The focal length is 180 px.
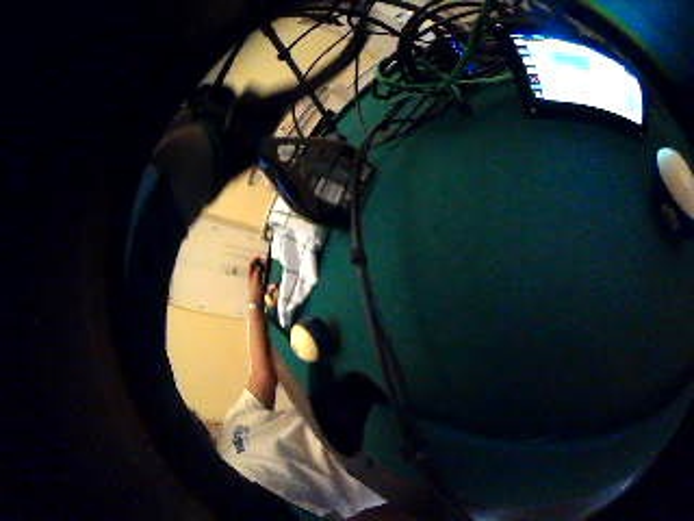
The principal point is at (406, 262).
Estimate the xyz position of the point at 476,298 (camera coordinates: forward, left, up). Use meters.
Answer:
(0.108, -0.045, -0.023)

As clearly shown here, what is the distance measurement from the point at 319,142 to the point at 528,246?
23.0cm

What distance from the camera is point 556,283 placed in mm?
77

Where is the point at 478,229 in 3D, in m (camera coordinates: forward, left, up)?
(0.118, -0.050, 0.024)

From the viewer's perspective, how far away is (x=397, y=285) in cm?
15.4

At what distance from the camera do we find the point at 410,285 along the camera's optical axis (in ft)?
0.475

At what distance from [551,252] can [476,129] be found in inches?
5.53

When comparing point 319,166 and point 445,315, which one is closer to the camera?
point 445,315

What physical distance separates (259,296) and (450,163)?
633 millimetres

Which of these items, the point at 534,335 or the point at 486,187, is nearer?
the point at 534,335

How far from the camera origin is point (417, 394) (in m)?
0.113

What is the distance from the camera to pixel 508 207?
10.6 centimetres

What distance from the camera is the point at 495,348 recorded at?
0.298 feet

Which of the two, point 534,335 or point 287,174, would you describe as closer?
point 534,335

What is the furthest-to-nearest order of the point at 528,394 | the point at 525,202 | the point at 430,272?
the point at 430,272, the point at 525,202, the point at 528,394

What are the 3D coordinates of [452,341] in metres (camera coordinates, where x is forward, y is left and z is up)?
(0.110, -0.030, -0.053)

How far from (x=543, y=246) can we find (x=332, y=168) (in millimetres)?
223

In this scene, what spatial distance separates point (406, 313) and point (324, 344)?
0.371ft

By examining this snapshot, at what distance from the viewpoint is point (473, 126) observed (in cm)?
13.8

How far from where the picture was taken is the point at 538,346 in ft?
0.244

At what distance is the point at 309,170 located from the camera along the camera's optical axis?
0.165m

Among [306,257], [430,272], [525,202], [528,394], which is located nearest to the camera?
[528,394]

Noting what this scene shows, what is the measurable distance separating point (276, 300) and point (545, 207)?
0.677 metres
